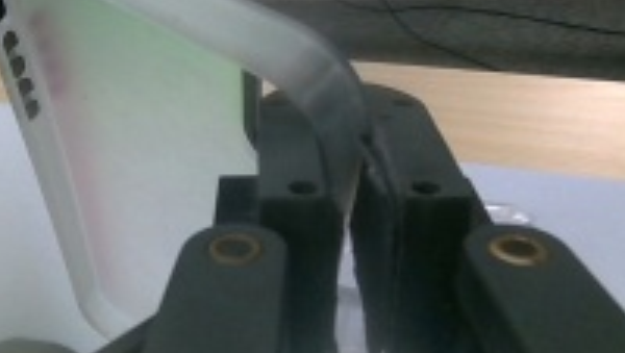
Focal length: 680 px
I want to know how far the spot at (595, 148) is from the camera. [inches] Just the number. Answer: 16.2
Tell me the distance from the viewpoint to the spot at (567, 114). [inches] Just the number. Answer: 17.0
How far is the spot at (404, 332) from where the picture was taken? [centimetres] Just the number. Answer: 8.3
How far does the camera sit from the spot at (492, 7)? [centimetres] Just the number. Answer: 160.2
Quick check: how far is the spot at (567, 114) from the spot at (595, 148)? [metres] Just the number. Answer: 0.031
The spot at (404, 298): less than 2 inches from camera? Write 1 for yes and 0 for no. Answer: 0
